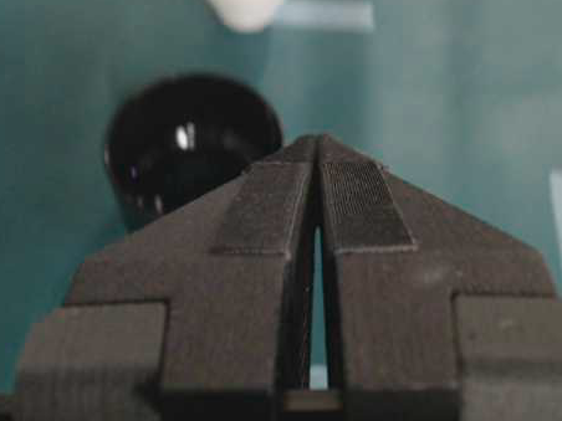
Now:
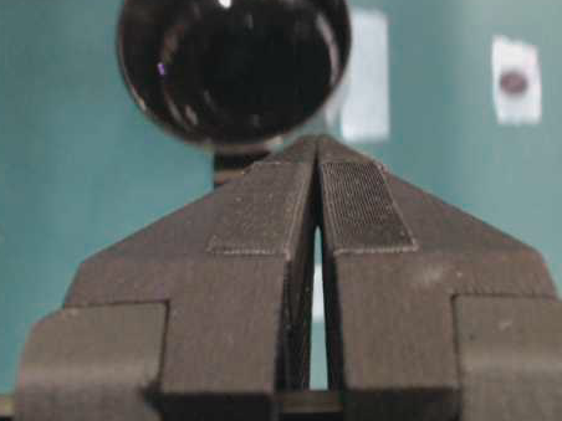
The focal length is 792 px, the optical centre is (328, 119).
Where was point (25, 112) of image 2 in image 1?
[8, 223]
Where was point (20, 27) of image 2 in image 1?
[16, 159]
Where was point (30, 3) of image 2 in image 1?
[28, 142]
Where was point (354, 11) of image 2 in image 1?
hidden
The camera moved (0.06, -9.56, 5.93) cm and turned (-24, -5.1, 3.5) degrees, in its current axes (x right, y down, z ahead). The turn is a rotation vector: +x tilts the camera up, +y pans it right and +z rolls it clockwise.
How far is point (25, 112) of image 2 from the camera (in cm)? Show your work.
Same point in image 1: (8, 223)
Lens distortion: small
With the camera's turn undone = (8, 223) rotated by (24, 5.1, -3.5) degrees = (77, -96)
Disparity in y = -96 - 112 = -208 px
Pixels from centre = -96 - 119 = -215 px
Depth = (focal length * move down - pixels from centre * move ahead) / disparity = (792 * (-9.56) - (-215) * 5.93) / (-208) = (-7571.52 - (-1274.95)) / (-208) = -6296.57 / (-208) = 30.3 cm
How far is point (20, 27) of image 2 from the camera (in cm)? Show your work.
Same point in image 1: (16, 159)
Lens distortion: small
With the camera's turn undone = (16, 159) rotated by (24, 5.1, -3.5) degrees = (71, -164)
Disparity in y = -164 - 27 = -191 px
Pixels from centre = -164 - 119 = -283 px
Depth = (focal length * move down - pixels from centre * move ahead) / disparity = (792 * (-9.56) - (-283) * 5.93) / (-191) = (-7571.52 - (-1678.19)) / (-191) = -5893.33 / (-191) = 30.9 cm
